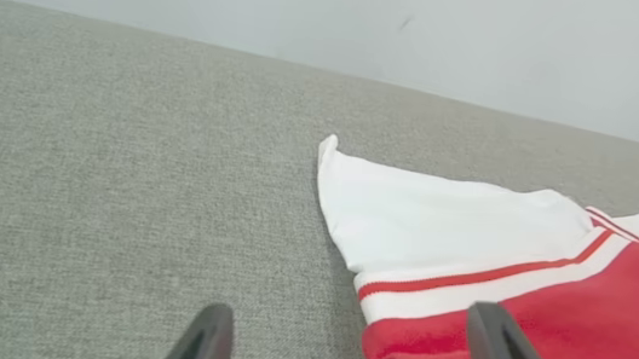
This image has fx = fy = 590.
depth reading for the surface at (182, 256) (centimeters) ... 19.6
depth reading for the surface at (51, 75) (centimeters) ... 28.7
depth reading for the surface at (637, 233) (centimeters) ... 28.4
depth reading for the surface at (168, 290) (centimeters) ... 18.2
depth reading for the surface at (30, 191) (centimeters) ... 20.7
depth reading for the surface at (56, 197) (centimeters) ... 20.7
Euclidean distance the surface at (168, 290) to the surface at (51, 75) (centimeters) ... 15.2
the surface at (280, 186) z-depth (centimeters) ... 24.8
